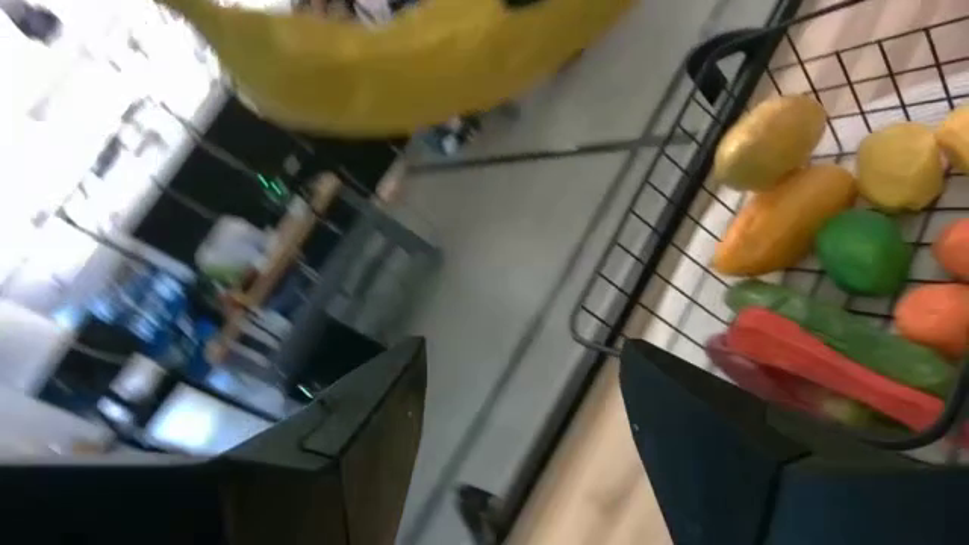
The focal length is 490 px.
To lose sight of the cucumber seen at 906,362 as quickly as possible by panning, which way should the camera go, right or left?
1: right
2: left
2
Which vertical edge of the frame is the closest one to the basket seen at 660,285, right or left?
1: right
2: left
1
